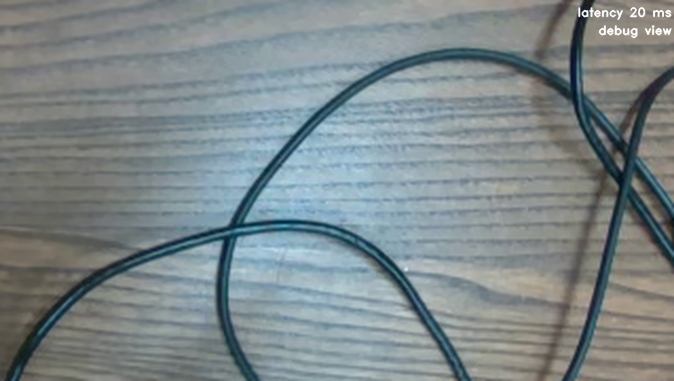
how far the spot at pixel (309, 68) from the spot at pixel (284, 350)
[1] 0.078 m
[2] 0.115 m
[2] 0.115 m
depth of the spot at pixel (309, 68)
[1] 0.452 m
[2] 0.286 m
[2] 0.286 m
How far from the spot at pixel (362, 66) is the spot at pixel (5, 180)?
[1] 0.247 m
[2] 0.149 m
[2] 0.149 m
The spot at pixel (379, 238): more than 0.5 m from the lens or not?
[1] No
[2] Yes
[1] No
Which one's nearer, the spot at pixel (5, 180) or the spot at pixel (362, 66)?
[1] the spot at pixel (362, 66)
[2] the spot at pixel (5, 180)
[2] the spot at pixel (5, 180)
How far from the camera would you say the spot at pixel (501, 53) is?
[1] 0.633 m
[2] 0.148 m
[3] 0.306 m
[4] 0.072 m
[3] 0.306 m
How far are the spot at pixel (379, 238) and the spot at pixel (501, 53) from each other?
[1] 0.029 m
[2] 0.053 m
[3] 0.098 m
[3] 0.098 m
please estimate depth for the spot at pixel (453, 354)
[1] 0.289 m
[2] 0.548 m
[1] 0.289 m
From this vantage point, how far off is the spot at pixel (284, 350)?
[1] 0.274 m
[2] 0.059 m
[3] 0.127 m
[1] 0.274 m
